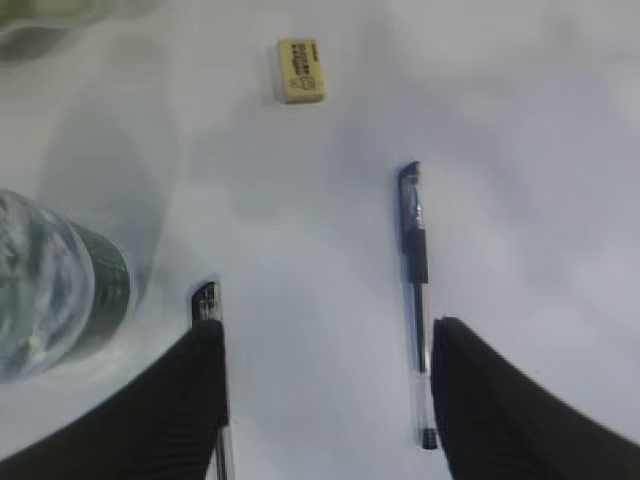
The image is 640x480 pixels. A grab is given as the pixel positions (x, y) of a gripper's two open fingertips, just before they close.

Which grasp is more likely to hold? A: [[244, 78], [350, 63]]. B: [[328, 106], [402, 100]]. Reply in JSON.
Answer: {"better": "A", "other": "finger_hits_object"}

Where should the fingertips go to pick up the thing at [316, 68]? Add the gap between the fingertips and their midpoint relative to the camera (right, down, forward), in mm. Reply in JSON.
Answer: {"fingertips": [[260, 78], [337, 72]], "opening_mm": 44, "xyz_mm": [-12, -84, 278]}

